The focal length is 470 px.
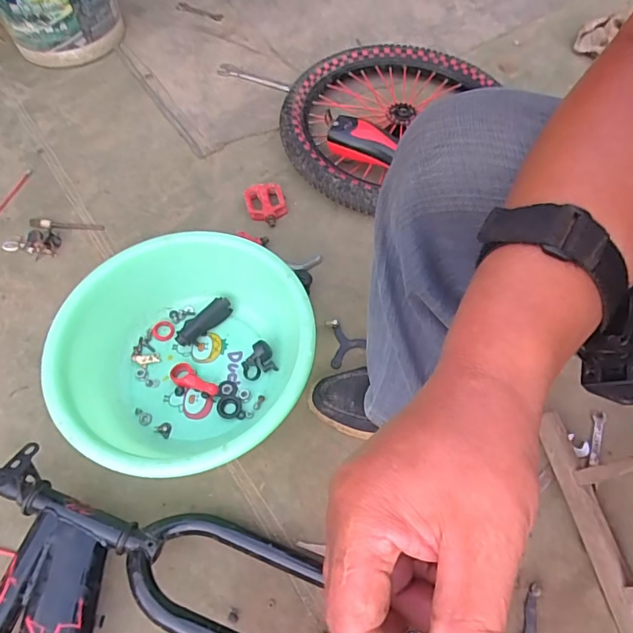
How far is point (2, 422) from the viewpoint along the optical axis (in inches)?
27.26

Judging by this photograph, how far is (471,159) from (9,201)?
92.8 centimetres

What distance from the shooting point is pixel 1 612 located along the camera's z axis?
1.683 ft

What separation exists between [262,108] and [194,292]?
1.775 ft

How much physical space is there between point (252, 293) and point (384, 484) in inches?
23.62

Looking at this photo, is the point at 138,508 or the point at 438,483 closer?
the point at 438,483

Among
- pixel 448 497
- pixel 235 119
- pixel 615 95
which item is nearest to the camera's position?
pixel 448 497

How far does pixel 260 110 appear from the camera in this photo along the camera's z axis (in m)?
1.079

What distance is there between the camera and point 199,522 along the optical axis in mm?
597

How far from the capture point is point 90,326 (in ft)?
2.224

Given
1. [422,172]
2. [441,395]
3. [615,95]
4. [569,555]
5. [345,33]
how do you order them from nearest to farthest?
[441,395] < [615,95] < [422,172] < [569,555] < [345,33]

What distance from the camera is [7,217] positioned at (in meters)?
0.892

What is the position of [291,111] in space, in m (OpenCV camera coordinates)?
(-0.051, -0.418, 0.960)

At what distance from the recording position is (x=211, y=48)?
1183 mm

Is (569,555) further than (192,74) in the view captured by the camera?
No

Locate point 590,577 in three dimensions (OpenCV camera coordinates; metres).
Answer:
(0.338, 0.322, 0.581)

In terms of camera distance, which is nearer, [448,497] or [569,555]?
[448,497]

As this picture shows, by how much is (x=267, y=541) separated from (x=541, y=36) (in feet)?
3.971

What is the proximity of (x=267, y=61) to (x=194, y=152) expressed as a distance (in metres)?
0.354

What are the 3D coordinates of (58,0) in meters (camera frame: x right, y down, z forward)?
(-0.559, -0.686, 1.022)

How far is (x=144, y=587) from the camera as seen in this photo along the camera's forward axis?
0.530 m

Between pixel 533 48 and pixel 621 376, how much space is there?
111.8cm

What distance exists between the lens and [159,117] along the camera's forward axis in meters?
1.056
